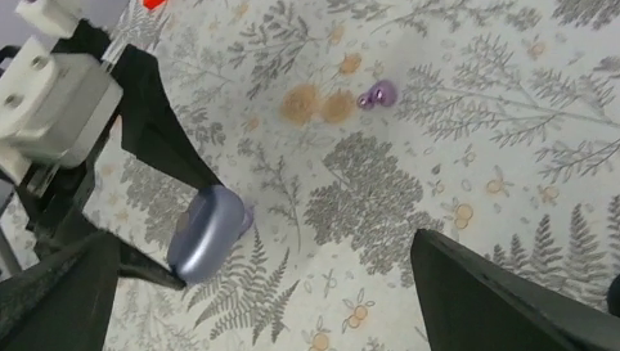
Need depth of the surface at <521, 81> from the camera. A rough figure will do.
I'd say 0.37 metres.
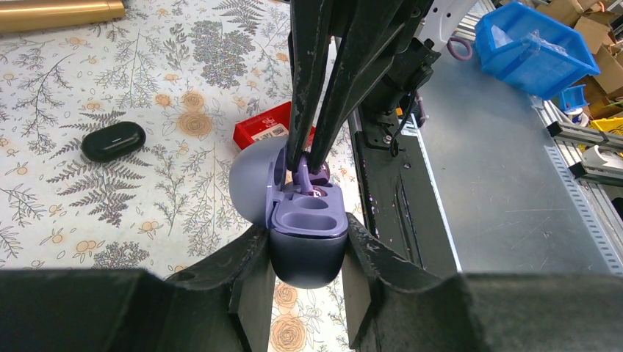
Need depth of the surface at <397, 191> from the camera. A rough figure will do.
I'd say 0.48 metres.
